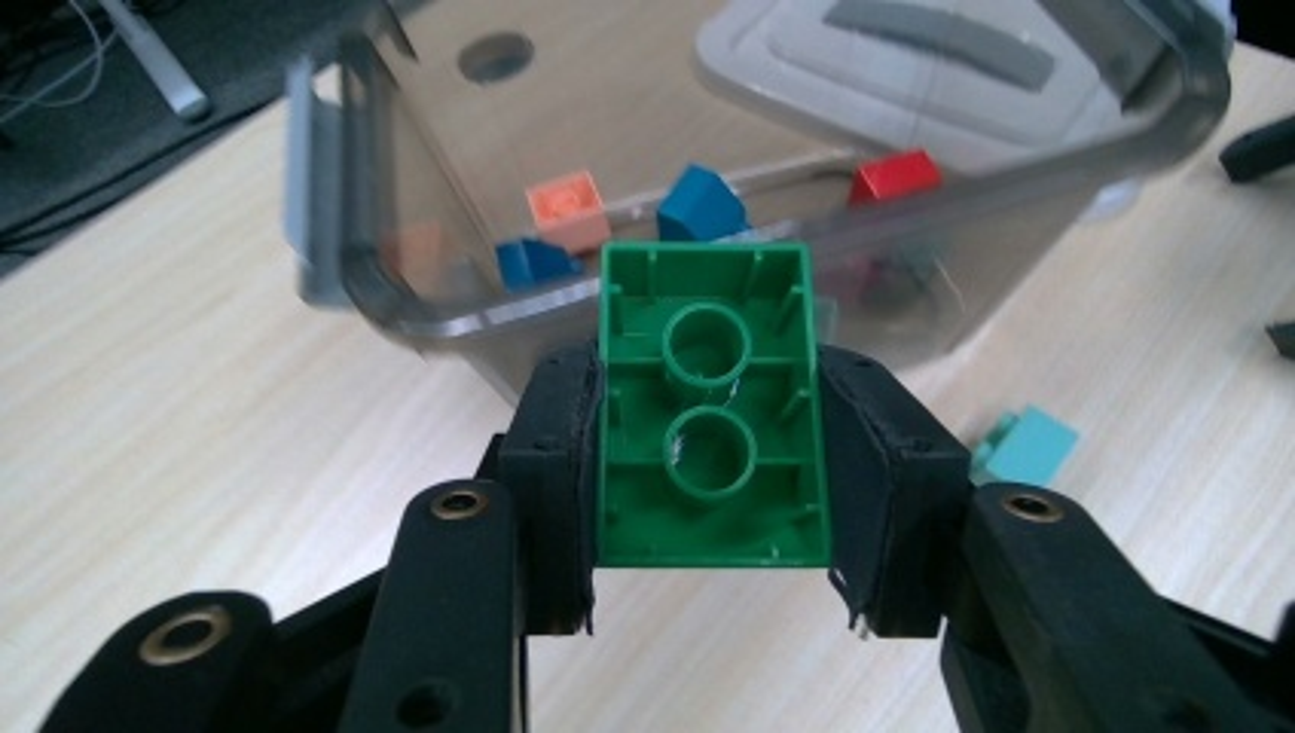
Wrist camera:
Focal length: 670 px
To push the red block at pixel (893,175) toward the orange block at pixel (569,215), should I put my hand on the right or left side of the red block at pixel (893,175), as seen from the camera?
A) right
B) left
A

Pushing the green brick at pixel (676,517) over toward the red block at pixel (893,175): right or left, camera view?
A) left
B) right
B

If someone wrongly assumed the orange block at pixel (569,215) and the green brick at pixel (676,517) were equally far from the camera, would they overestimate or underestimate how big the orange block at pixel (569,215) is compared with the green brick at pixel (676,517)?
A) underestimate
B) overestimate
A

